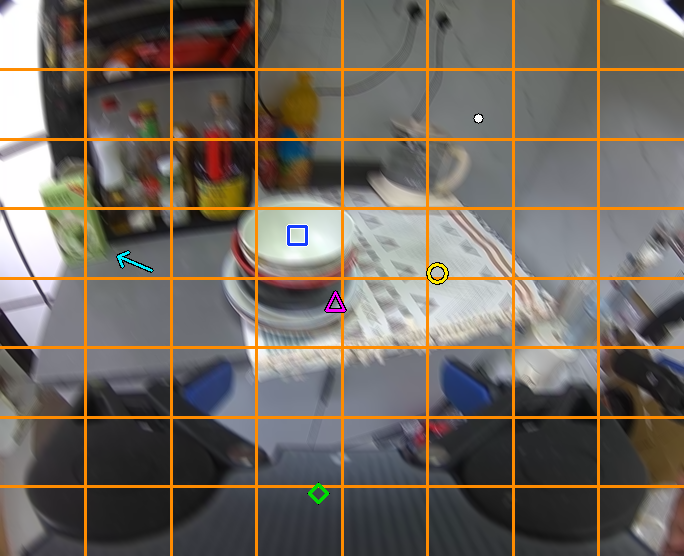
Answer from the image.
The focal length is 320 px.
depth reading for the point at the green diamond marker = 2 in
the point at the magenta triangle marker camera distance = 17 in
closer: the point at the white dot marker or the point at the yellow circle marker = The point at the yellow circle marker
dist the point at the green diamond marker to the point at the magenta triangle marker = 15 in
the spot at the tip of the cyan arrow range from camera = 19 in
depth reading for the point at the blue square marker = 18 in
